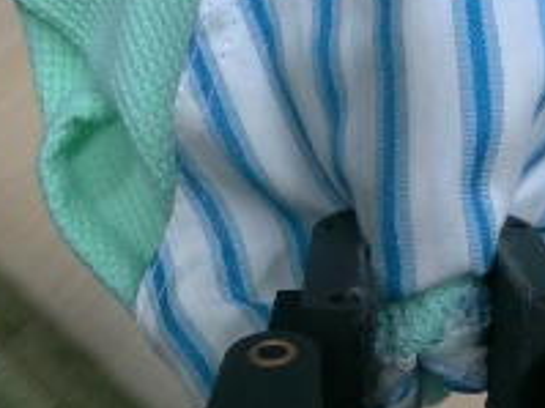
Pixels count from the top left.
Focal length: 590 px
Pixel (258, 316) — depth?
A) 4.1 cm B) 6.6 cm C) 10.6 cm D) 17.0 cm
C
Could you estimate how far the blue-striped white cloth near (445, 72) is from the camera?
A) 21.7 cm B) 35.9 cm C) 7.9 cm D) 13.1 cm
C
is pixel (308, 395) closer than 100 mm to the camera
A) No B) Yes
B
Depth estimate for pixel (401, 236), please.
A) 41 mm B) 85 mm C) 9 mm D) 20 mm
B
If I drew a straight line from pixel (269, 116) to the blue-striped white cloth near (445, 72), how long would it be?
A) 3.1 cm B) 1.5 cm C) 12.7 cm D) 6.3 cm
A
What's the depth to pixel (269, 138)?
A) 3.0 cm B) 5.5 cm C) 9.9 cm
C
